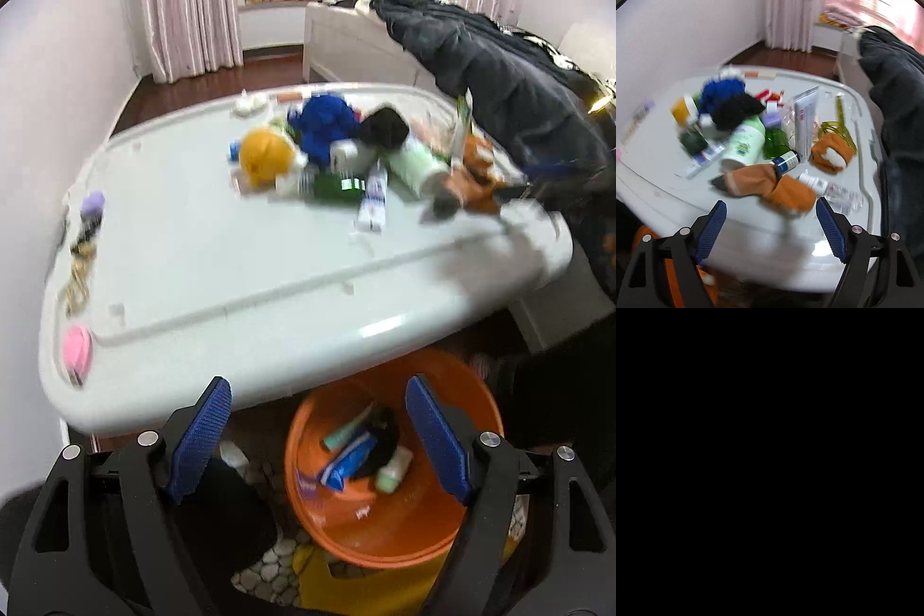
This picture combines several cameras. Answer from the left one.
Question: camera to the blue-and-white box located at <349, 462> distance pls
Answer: Approximately 431 mm.

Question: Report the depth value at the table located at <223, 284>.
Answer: The table located at <223, 284> sits about 231 mm away.

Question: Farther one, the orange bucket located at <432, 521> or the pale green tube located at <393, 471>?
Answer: The pale green tube.

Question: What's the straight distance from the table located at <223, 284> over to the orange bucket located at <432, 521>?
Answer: 357 mm

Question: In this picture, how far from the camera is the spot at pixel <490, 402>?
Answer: It's about 260 mm away.

